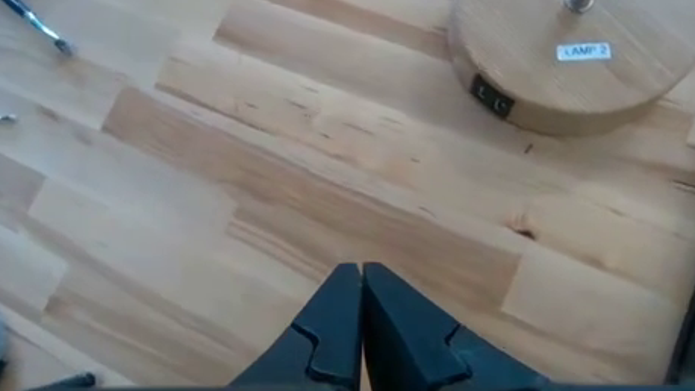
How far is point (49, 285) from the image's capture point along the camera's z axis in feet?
1.009

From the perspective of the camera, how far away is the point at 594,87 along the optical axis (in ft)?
0.904

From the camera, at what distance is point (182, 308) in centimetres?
29.7

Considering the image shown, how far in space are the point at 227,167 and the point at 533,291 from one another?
0.201 m

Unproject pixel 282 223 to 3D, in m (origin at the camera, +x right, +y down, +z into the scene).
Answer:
(-0.041, 0.017, 0.305)

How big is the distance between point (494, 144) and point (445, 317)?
24.5 cm

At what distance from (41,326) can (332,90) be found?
24.3 centimetres

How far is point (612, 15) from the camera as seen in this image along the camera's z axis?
0.285 meters

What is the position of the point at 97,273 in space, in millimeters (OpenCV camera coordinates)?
(-162, 51, 307)

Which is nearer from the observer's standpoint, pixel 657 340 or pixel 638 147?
pixel 657 340

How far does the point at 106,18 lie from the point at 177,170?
139 mm

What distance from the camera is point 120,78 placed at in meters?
0.341

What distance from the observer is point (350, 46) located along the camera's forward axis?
0.332 metres

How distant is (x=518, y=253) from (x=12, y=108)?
1.189 feet

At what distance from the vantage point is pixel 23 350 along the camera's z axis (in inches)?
11.75

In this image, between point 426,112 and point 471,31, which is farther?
point 426,112

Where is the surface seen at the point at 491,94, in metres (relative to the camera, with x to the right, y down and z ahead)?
(0.084, -0.059, 0.294)

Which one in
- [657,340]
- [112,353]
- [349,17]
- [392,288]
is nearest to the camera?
[392,288]

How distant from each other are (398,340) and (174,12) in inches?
13.60

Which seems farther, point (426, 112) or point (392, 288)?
point (426, 112)

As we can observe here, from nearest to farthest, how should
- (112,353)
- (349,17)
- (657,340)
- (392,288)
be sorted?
(392,288)
(657,340)
(112,353)
(349,17)

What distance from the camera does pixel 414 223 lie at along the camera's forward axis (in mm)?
299

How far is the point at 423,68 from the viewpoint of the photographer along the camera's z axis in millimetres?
323
